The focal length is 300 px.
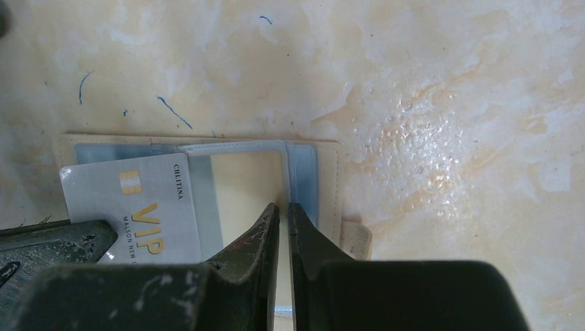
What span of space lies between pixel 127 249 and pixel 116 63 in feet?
0.315

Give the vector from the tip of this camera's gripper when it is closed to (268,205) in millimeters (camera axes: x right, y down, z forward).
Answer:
(-8, -2, -5)

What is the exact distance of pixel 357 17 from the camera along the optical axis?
0.435 ft

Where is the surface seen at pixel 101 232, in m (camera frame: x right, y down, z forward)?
(-0.089, 0.030, 0.136)

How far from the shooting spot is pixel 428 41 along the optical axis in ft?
0.428

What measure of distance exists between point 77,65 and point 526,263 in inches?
9.99

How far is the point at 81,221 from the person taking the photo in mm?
138

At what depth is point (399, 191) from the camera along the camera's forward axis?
0.147 meters

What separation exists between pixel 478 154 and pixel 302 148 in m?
0.082

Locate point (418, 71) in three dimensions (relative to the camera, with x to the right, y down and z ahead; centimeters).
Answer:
(5.7, -4.3, 13.4)

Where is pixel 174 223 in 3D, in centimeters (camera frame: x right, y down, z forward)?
(-6.0, 2.9, 15.2)

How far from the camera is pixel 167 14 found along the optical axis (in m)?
0.146

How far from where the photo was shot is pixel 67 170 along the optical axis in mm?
136

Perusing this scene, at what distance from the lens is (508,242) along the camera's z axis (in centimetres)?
14.5

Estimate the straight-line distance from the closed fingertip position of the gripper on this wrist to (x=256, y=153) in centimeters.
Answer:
3.1

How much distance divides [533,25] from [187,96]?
159 mm

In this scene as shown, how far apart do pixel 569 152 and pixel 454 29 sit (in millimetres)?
75

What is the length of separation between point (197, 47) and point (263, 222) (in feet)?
0.306

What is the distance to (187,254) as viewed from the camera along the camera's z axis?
0.515ft

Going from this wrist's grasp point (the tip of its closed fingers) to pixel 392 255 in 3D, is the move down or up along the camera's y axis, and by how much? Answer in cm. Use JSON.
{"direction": "down", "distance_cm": 2.6}

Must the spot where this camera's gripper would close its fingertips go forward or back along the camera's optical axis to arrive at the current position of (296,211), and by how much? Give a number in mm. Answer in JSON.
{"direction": "back", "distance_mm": 19}

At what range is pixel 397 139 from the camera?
14.2cm
